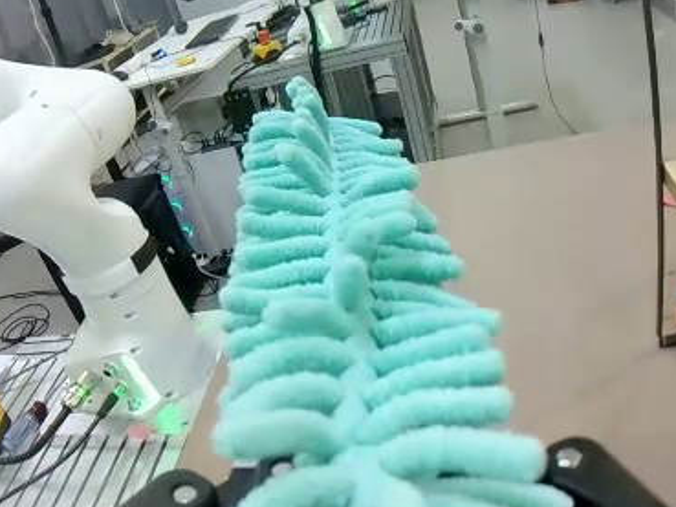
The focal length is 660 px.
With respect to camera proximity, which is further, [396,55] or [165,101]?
[165,101]

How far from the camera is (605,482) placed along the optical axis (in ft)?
0.313

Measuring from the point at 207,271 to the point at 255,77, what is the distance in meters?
0.810

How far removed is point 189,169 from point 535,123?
160.2 cm

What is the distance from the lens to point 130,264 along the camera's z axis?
72.6cm

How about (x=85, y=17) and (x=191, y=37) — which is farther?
(x=85, y=17)

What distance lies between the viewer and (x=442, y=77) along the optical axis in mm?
3591

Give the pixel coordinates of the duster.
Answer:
(343,337)

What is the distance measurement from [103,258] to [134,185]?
1.545m

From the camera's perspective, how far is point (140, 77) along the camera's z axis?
2.224 metres

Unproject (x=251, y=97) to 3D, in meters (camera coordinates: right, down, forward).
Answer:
(-0.292, -0.524, 2.170)

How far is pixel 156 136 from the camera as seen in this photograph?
2312 millimetres

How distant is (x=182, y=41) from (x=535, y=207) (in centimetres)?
223.1

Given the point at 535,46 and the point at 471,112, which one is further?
the point at 535,46

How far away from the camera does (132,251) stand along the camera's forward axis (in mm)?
725

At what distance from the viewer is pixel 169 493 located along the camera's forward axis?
97 mm

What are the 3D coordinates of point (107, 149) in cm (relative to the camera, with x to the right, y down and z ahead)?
(-25.5, -11.3, 69.0)

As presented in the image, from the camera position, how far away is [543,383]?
48.5 centimetres
